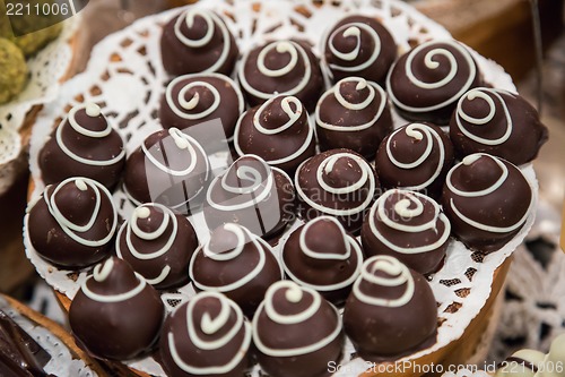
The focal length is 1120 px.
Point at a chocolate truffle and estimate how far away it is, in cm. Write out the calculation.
Pixel: (390, 311)
Endpoints: (389, 256), (391, 360)
Apparent span = √((391 - 389)² + (360 - 256)²) = 104 px
True span ≈ 3.2 cm
Distance = focal length × true span / apparent span = 1120 × 3.2 / 104 = 34.5 cm
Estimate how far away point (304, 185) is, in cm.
38.4
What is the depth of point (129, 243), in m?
0.370
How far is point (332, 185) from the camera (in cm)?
37.6
